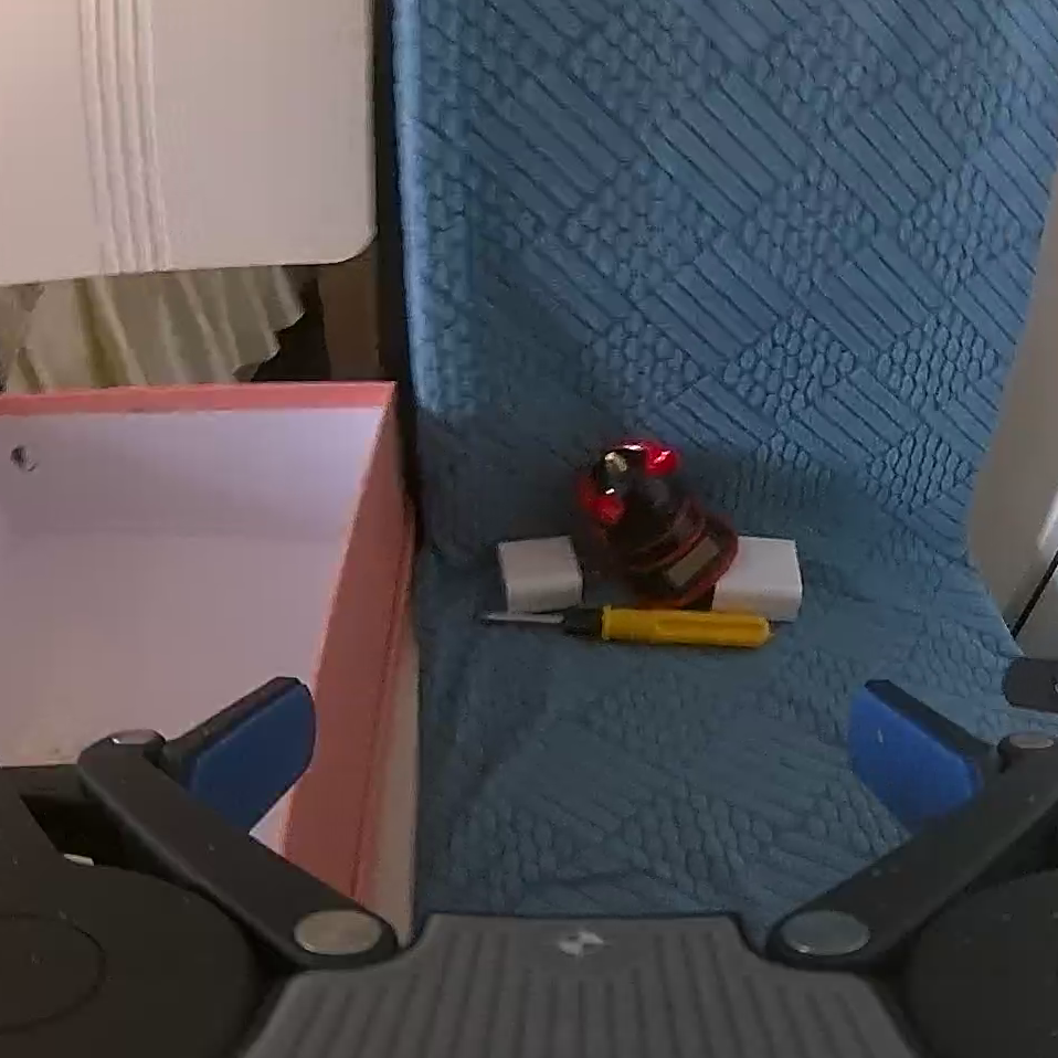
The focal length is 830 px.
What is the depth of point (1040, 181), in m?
0.388
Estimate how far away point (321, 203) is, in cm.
40.6
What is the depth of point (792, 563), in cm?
47.3
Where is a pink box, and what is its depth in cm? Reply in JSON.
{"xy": [66, 571], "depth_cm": 46.5}
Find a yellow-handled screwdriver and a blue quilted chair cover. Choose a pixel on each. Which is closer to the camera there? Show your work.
Yellow-handled screwdriver: pixel (625, 626), depth ≈ 45.6 cm
Blue quilted chair cover: pixel (729, 73), depth ≈ 35.5 cm
Compare the depths: 35.5 < 45.6
Closer to the camera: blue quilted chair cover
